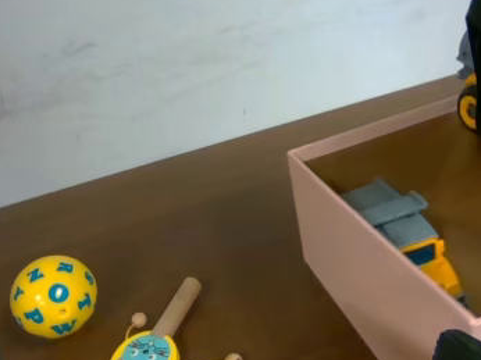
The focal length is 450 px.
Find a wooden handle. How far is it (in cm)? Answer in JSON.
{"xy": [182, 300], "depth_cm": 35.0}
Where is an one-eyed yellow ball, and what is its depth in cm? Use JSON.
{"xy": [56, 285], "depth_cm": 33.1}
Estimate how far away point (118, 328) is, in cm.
35.9
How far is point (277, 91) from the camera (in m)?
0.615
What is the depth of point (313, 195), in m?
0.292
